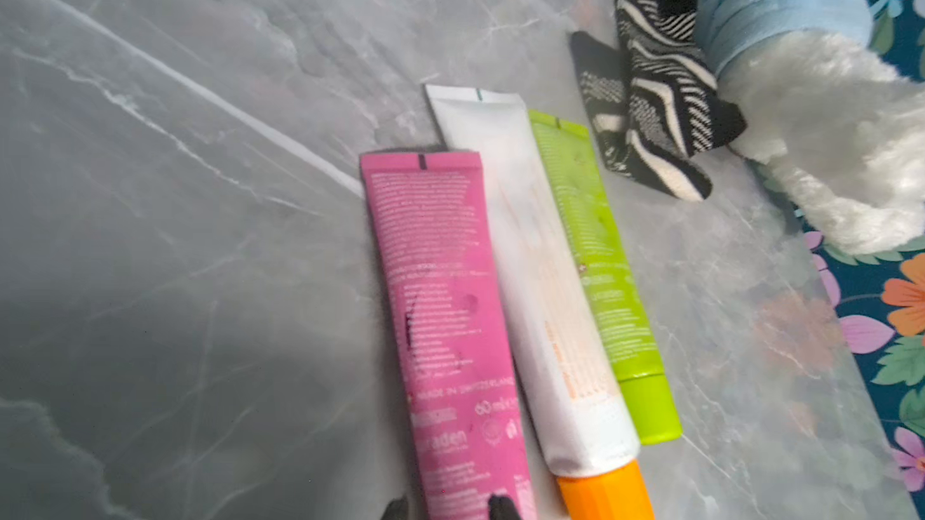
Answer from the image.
To crop this photo so the white toothpaste tube at (576, 403) is cut out but the pink toothpaste tube at (424, 188) stays in, which side should be trimmed: right or left? right
Which way in the image would the pink toothpaste tube at (424, 188) need to slide to cover the white toothpaste tube at (576, 403), left or right? right
Cropping slivers off the image's upper edge, which object is lost sooner, the white toothpaste tube at (576, 403) or the pink toothpaste tube at (424, 188)? the pink toothpaste tube
